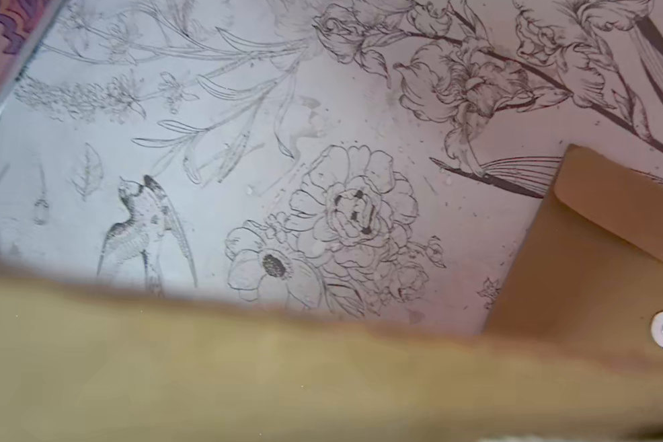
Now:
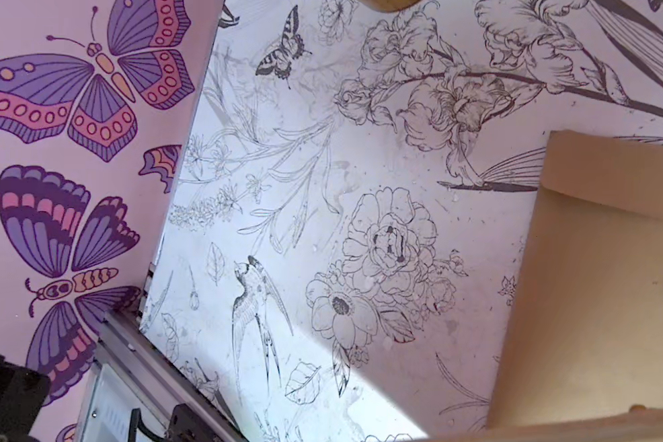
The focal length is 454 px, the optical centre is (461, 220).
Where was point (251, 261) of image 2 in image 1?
[148, 183]
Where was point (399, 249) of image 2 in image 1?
[367, 219]
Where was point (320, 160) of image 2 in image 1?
[279, 87]
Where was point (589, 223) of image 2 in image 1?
[589, 246]
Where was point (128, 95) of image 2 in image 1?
out of view
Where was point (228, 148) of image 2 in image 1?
[138, 29]
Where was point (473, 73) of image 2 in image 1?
[495, 54]
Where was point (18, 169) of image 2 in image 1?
out of view
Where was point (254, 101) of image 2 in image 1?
out of view
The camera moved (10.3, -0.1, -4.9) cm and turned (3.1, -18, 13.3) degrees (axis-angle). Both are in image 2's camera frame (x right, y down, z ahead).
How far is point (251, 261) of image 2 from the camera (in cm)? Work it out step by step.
In image 1: (148, 183)
Lens distortion: small
Corrected for the turn = (148, 183) rotated by (-3.1, 18, -13.3) degrees = (327, 259)
Shift in x = 327 - 251 = 76 px
Pixels from centre = 327 - 461 = -134 px
Depth = (focal length · move right - pixels from centre · move ahead) / shift = (454 · 10.3 - (-134) · (-4.9)) / 76 = (4676.2 - 656.6) / 76 = 4019.6 / 76 = 52.9 cm
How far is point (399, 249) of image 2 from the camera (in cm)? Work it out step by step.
In image 1: (367, 219)
Lens distortion: small
Corrected for the turn = (367, 219) rotated by (-3.1, 18, -13.3) degrees = (515, 248)
Shift in x = 515 - 399 = 116 px
Pixels from centre = 515 - 461 = 54 px
Depth = (focal length · move right - pixels from centre · move ahead) / shift = (454 · 10.3 - 54 · (-4.9)) / 116 = (4676.2 - (-264.6)) / 116 = 4940.8 / 116 = 42.6 cm
